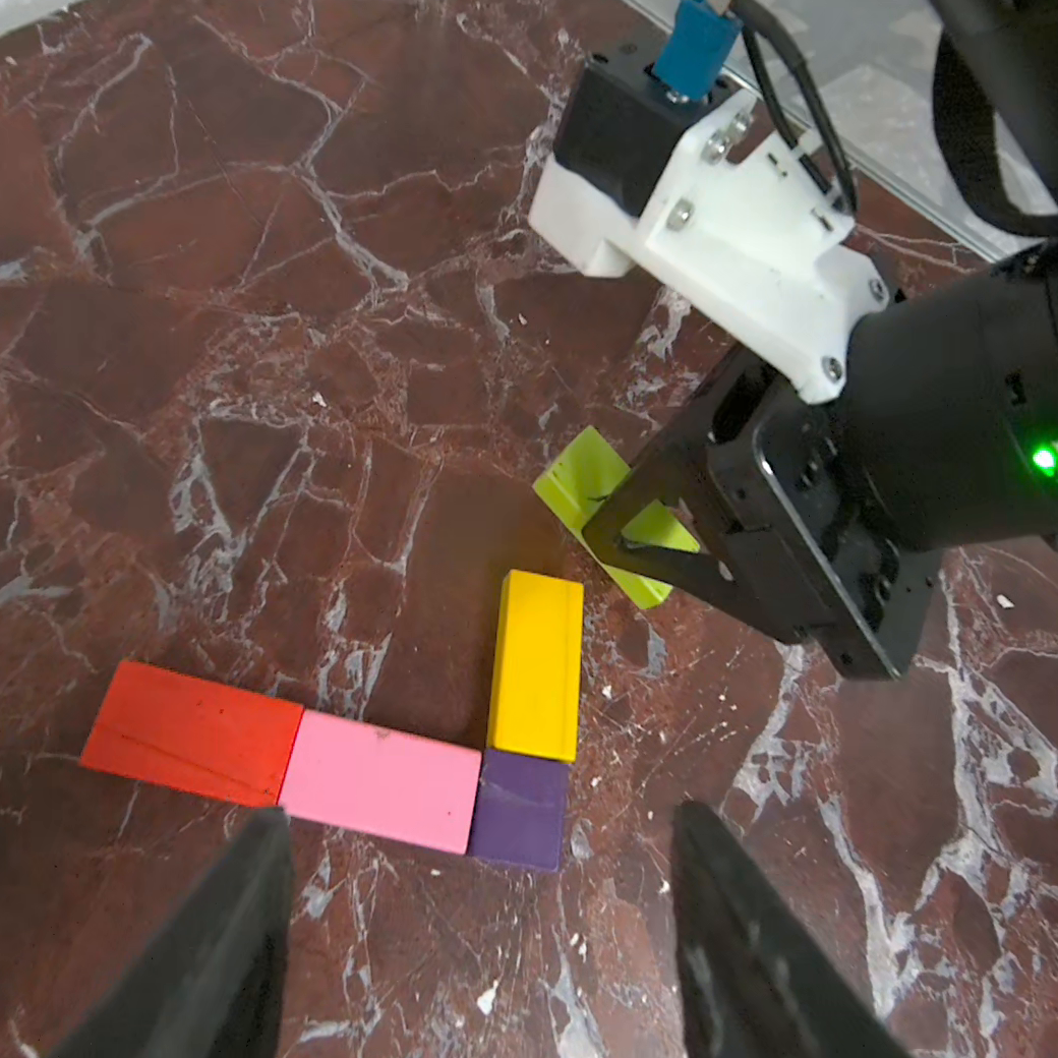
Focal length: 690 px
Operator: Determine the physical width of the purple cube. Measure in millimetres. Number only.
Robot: 30
